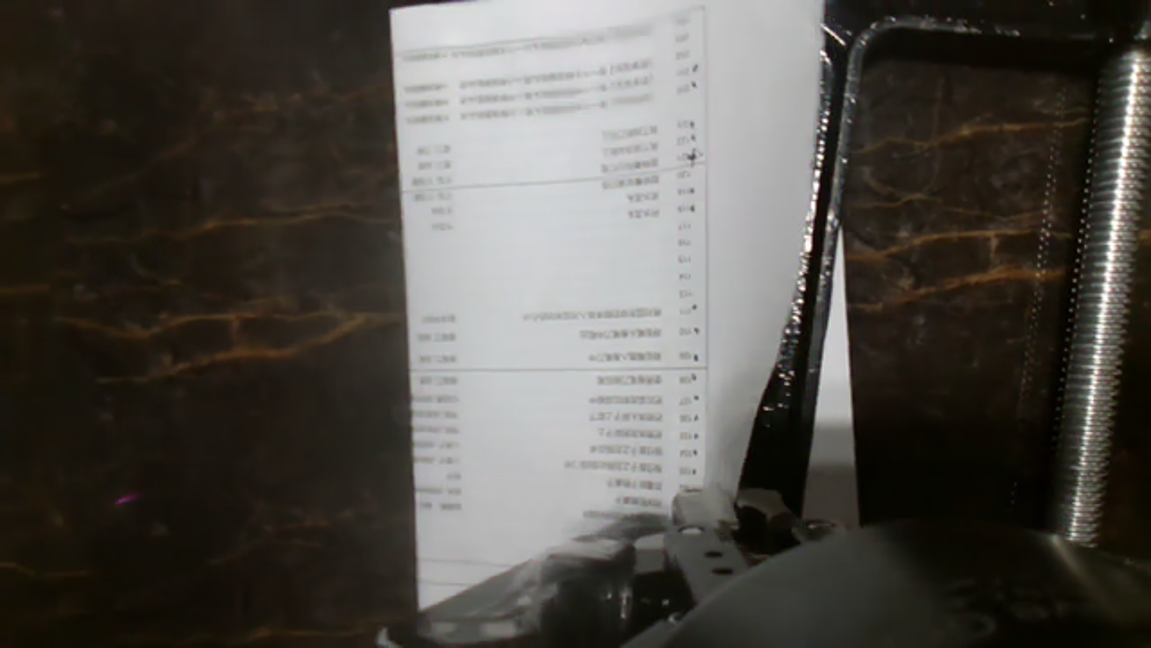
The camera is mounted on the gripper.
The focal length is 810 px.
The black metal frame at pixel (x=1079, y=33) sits 9 in from the camera.
